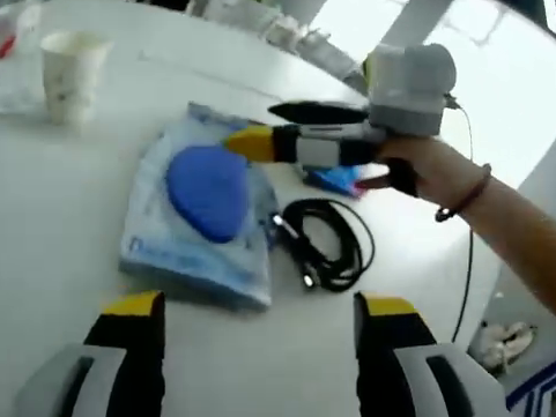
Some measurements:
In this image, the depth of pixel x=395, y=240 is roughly 346 millimetres.
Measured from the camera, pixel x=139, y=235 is 131 millimetres away.
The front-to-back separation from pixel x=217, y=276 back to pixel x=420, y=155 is 32 millimetres.
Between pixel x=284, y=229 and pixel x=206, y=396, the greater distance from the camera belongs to pixel x=284, y=229.
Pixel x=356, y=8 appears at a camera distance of 2680 millimetres.
